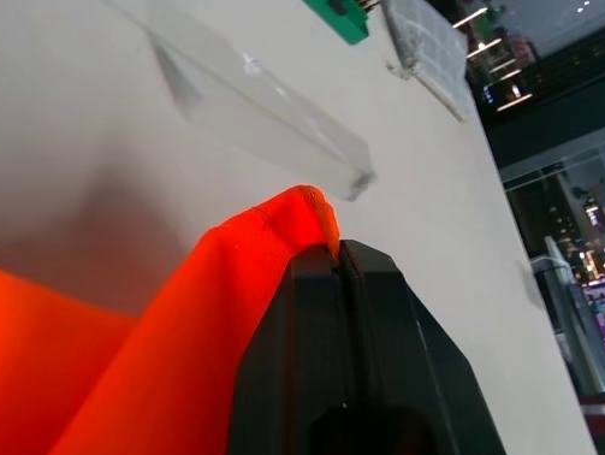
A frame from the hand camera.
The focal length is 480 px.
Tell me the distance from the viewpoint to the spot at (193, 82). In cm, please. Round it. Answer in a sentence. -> The range from the camera to the spot at (193, 82) is 18 cm.
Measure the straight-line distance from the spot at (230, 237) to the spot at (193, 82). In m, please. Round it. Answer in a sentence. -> Measured point to point, the spot at (230, 237) and the spot at (193, 82) are 0.08 m apart.
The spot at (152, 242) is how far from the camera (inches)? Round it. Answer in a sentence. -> Along the camera's viewing axis, the spot at (152, 242) is 5 in out.
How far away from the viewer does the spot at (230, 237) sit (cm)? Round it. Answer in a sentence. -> In this image, the depth of the spot at (230, 237) is roughly 13 cm.
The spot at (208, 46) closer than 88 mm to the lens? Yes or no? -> No.
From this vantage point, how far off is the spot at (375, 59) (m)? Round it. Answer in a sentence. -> From the viewpoint of this photo, the spot at (375, 59) is 0.41 m away.
